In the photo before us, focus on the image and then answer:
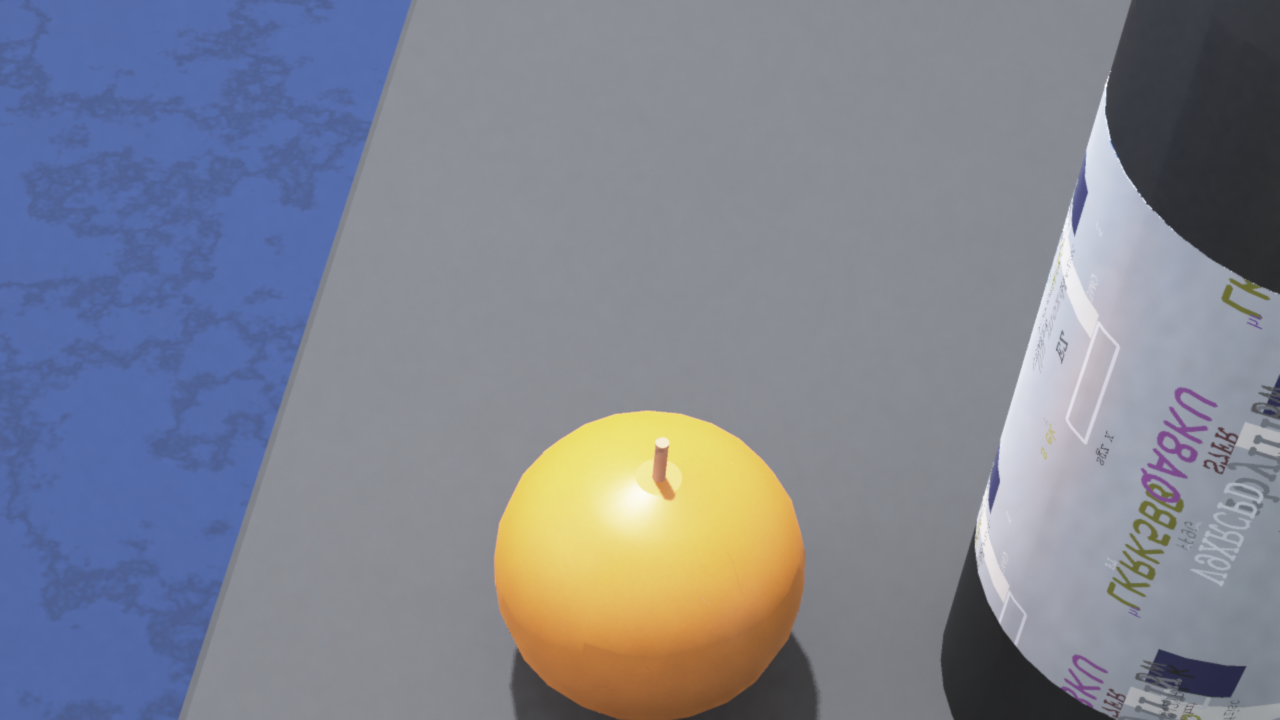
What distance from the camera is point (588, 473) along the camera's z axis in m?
0.385

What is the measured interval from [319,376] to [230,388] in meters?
0.817

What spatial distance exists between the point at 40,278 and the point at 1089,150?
108.9cm

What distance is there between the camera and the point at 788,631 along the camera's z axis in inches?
15.58

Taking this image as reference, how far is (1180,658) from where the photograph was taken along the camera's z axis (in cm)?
35.4

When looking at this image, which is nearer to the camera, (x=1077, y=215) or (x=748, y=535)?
(x=1077, y=215)

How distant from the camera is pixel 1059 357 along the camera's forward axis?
339mm

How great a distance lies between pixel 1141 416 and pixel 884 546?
12.9cm

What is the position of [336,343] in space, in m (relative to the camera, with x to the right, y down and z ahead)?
(-0.069, -0.004, 0.474)

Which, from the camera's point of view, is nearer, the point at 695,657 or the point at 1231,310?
the point at 1231,310

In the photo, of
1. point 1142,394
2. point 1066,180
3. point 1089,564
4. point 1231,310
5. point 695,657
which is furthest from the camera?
point 1066,180

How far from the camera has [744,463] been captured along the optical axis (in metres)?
0.392

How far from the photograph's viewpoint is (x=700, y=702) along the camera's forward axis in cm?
38.8

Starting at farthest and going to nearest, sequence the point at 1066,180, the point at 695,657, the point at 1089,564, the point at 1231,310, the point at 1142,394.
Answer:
the point at 1066,180
the point at 695,657
the point at 1089,564
the point at 1142,394
the point at 1231,310

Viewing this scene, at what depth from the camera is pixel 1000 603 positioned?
0.382m

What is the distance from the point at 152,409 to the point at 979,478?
0.874 metres

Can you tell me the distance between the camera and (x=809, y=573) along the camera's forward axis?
43.9 centimetres

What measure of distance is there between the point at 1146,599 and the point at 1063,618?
0.021 meters

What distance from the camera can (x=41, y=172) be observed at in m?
1.379

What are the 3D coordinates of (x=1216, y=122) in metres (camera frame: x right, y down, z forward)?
(0.078, -0.032, 0.282)

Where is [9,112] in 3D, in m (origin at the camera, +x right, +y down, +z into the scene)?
(-0.430, -0.169, 1.416)

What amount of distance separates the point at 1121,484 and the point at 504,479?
0.520 feet
